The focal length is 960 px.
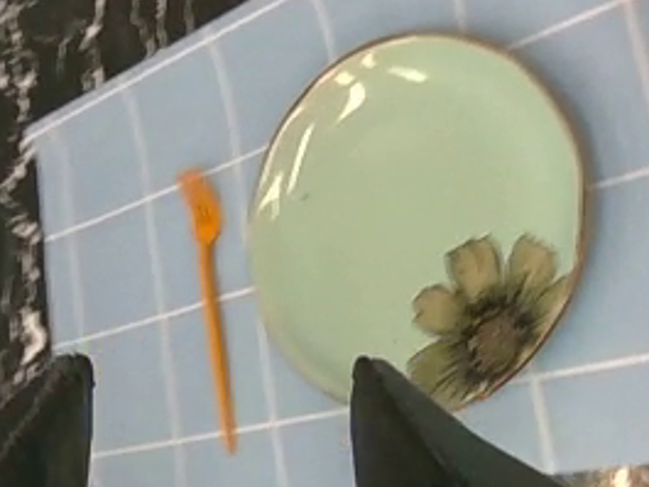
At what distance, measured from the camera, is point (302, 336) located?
21.02 inches

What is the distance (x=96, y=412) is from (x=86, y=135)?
7.88 inches

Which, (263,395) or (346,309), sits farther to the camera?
(263,395)

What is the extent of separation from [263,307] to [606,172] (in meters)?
0.198

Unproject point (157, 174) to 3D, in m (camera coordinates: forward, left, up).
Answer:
(0.643, 0.113, 0.046)

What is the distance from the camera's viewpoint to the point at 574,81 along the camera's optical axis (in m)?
0.473

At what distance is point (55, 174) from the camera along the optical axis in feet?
2.328

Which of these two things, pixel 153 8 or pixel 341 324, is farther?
pixel 153 8

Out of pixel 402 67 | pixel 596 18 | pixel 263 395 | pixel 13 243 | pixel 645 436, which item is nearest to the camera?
pixel 645 436

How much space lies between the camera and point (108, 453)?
2.132ft

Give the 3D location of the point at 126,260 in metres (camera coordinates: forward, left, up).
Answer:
(0.655, 0.138, -0.012)

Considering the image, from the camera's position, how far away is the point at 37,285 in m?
0.712

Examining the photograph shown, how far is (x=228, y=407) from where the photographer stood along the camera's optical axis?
0.587 meters

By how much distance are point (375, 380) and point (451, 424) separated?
24 millimetres

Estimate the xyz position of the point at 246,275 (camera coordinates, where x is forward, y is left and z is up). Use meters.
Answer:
(0.587, 0.049, -0.020)

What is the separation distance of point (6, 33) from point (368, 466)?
71.8cm

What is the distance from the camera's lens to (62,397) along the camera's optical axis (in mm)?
124

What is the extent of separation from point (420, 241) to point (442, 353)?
6.0cm

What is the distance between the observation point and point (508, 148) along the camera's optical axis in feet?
1.566

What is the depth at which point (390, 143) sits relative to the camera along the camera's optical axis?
1.714 feet

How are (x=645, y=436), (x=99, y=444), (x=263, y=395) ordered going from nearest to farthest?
(x=645, y=436)
(x=263, y=395)
(x=99, y=444)

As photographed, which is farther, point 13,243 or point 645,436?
point 13,243
